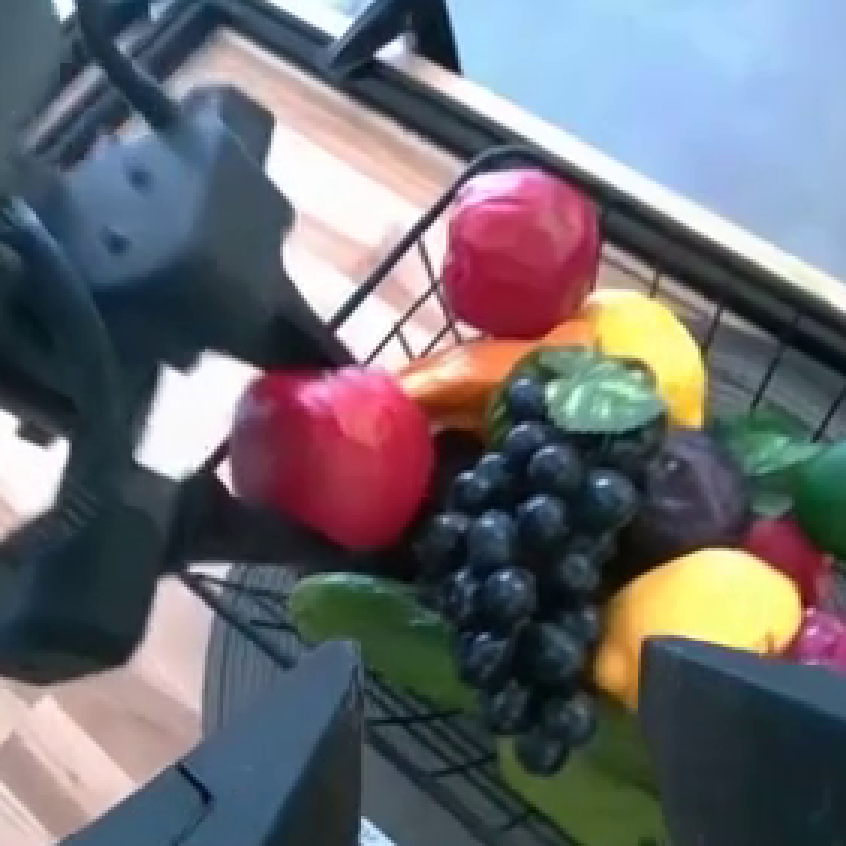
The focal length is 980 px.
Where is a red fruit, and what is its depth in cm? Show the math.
Location: (519, 245)
Endpoints: (512, 338), (531, 168)
Apparent size = √((531 − 512)² + (338 − 168)²) = 171 px
Physical size ≈ 6.4 cm
Distance from the camera = focal length × physical size ÷ apparent size = 980 × 6.4 ÷ 171 = 36.7 cm
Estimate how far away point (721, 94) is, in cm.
154.0
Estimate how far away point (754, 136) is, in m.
1.50
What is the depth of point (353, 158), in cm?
56.3
